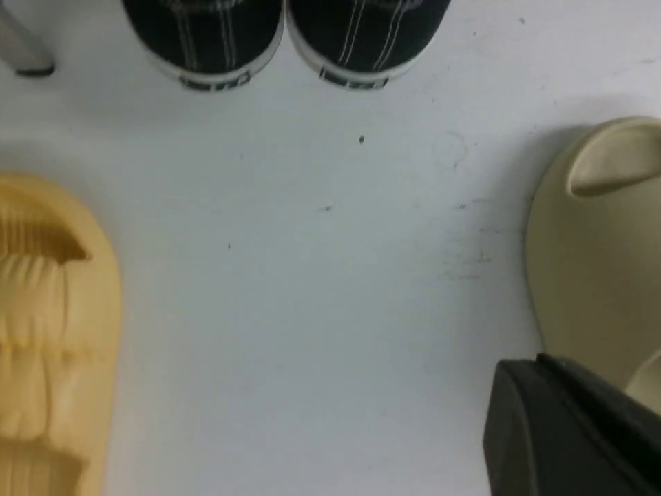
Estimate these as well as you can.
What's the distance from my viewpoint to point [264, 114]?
~0.362 m
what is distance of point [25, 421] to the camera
~0.283 m
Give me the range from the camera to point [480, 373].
~0.369 m
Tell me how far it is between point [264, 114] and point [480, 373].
~0.197 m
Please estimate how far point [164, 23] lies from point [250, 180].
~0.147 m
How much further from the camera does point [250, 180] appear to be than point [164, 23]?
~0.141 m
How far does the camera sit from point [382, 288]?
~0.365 m
